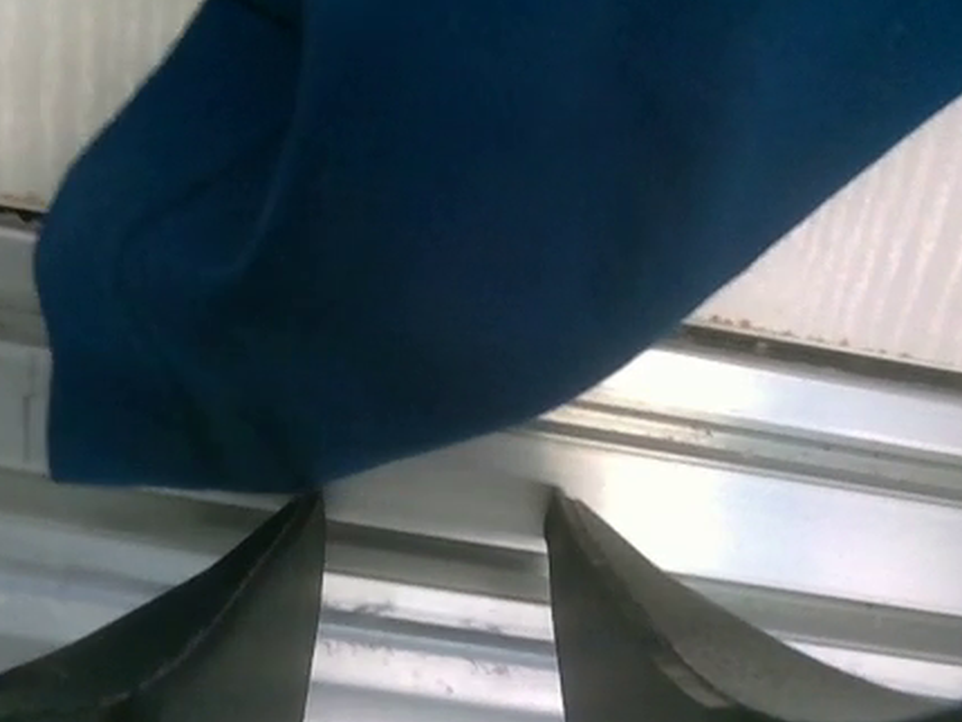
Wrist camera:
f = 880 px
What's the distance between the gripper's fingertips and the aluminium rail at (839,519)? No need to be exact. Close to 7 cm.
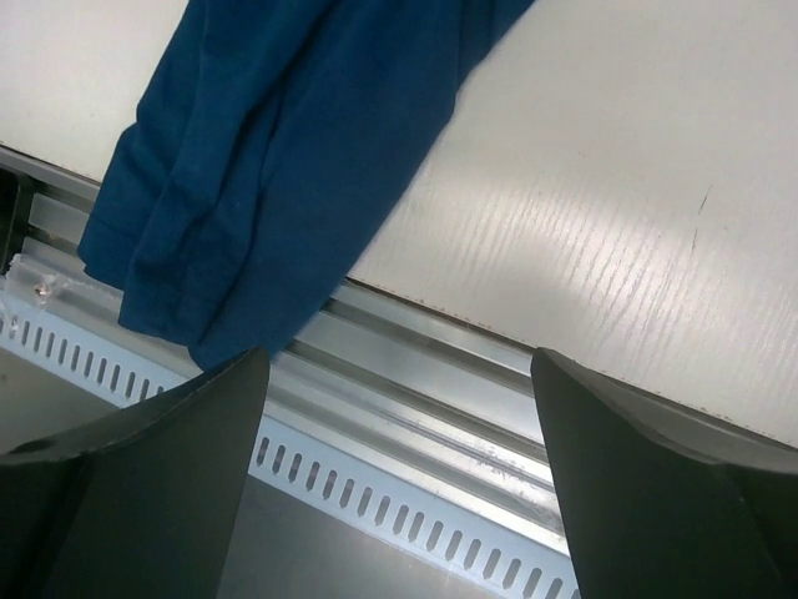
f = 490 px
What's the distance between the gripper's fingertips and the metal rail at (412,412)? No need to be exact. Close to 12 cm.
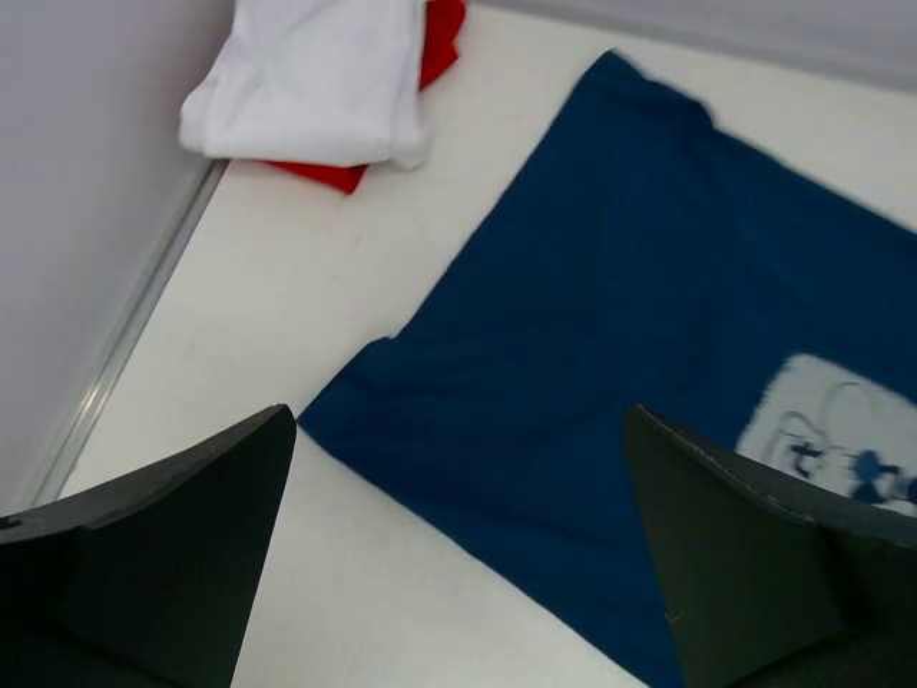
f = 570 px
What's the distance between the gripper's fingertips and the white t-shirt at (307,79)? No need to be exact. Close to 39 cm.
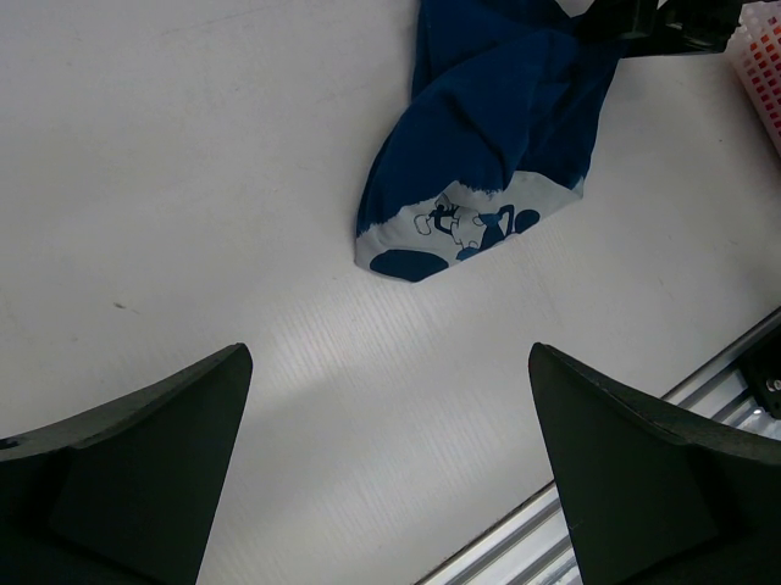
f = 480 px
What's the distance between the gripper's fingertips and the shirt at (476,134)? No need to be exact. Close to 23 cm.
